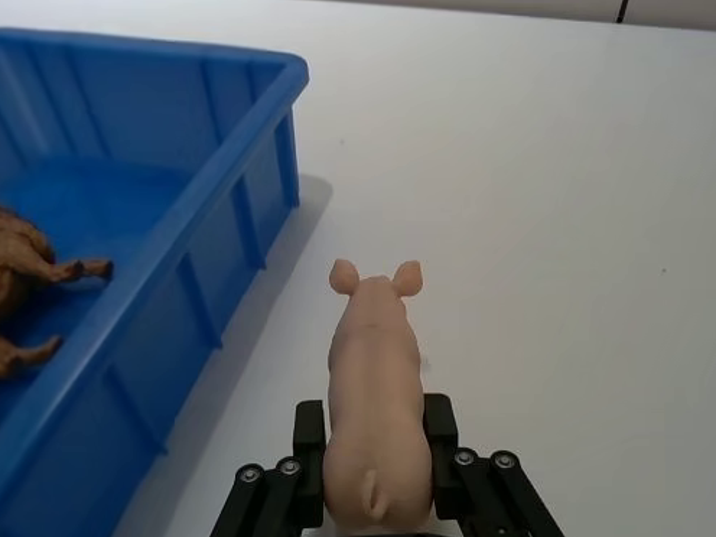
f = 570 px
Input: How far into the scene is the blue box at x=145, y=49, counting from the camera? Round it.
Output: Roughly 27 cm.
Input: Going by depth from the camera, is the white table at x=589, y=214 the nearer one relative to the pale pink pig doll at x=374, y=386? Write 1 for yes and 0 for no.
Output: 0
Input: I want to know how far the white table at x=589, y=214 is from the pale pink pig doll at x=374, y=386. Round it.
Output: Looks like 19 cm.
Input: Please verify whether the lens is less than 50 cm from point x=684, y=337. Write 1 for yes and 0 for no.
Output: 1
